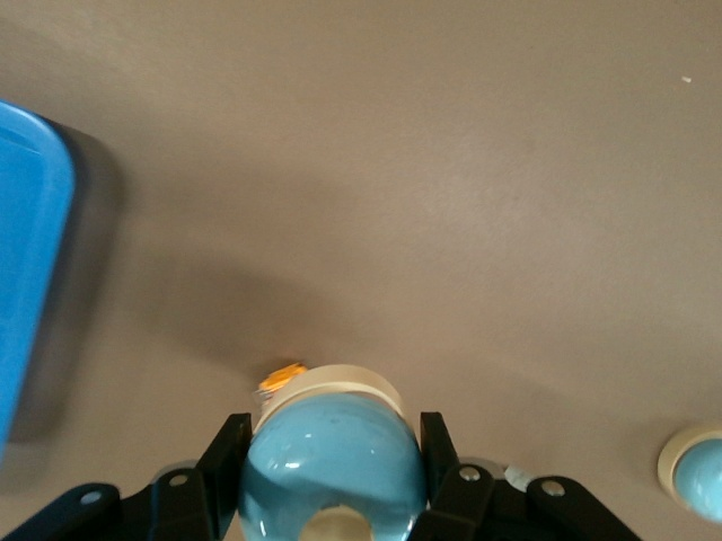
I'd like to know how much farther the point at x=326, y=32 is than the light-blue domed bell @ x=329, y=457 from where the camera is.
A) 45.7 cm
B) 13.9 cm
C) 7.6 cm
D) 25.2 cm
B
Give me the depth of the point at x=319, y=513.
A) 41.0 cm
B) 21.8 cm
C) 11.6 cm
C
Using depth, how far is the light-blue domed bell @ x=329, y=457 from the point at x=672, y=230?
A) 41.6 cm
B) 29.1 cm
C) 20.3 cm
B
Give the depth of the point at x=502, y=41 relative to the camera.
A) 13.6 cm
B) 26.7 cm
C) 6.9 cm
B
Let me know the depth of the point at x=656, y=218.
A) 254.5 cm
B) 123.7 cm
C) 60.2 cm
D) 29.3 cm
D
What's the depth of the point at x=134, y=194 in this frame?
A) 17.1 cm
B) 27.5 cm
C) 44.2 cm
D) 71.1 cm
B
